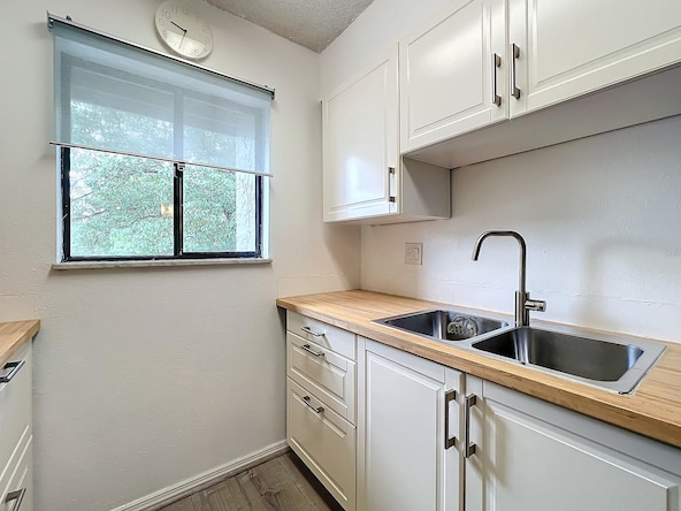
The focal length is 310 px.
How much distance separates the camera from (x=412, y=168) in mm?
1469

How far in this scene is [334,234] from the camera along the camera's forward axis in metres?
2.08

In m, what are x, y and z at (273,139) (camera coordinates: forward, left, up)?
(1.83, 0.40, 0.68)

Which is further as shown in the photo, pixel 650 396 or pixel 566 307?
pixel 566 307

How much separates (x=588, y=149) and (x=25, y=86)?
7.12 feet

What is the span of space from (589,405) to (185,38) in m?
2.10

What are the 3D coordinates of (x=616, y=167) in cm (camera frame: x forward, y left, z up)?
(110, -97, 31)

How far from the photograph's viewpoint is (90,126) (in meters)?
1.32

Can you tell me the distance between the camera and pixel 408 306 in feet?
5.22

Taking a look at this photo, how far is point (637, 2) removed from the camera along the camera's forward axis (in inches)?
30.0

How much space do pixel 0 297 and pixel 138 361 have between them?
0.56 m

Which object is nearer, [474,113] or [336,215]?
[474,113]

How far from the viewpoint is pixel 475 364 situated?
0.83m

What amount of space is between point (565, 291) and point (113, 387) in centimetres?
196

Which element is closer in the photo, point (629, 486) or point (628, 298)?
point (629, 486)

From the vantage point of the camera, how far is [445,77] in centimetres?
121

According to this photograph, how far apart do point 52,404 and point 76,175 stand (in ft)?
3.15

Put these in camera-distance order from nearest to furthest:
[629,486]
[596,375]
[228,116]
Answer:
[629,486], [596,375], [228,116]

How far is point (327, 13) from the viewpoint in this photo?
175cm

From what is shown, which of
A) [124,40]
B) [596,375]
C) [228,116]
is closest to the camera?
[596,375]

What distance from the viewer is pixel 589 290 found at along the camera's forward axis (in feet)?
3.83

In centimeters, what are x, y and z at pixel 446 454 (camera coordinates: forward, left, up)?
(93, -32, -59)

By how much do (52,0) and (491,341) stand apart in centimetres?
218
